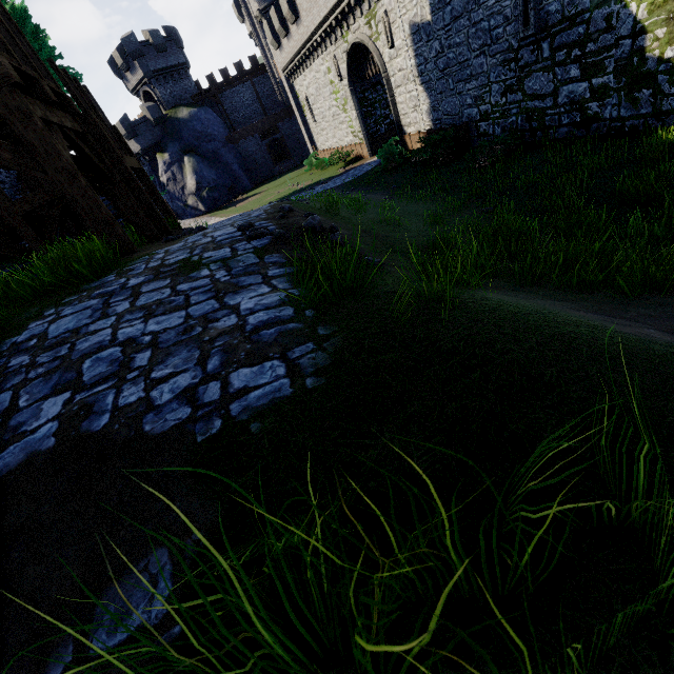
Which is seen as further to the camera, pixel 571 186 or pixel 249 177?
pixel 249 177

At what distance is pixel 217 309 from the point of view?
116 inches

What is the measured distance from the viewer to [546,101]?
1210 cm

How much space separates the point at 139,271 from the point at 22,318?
4.22ft

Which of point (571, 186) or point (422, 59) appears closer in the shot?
point (571, 186)

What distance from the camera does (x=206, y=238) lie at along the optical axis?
5012mm

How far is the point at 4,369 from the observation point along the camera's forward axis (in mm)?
2850

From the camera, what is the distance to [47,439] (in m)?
2.07

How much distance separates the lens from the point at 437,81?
16.1 m

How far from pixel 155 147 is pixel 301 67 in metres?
21.0

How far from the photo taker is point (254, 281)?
3.35m

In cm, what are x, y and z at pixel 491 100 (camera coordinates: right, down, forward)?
(644, -987, 1406)

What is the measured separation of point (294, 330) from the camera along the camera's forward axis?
7.83 feet

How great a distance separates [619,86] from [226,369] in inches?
560

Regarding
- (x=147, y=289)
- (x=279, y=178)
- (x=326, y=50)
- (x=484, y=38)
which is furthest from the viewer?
(x=279, y=178)

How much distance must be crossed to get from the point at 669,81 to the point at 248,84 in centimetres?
4739

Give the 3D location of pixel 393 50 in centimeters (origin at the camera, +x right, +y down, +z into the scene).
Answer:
(295, -1504, 1766)

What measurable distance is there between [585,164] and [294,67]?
95.8ft

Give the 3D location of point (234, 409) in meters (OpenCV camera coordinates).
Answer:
(-0.56, 0.40, 1.85)

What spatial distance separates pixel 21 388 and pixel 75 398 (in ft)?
2.23

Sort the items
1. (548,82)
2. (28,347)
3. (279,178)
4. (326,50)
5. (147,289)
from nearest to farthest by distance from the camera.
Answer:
(28,347)
(147,289)
(548,82)
(326,50)
(279,178)

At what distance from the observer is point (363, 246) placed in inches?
193

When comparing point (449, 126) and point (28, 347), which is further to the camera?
point (449, 126)
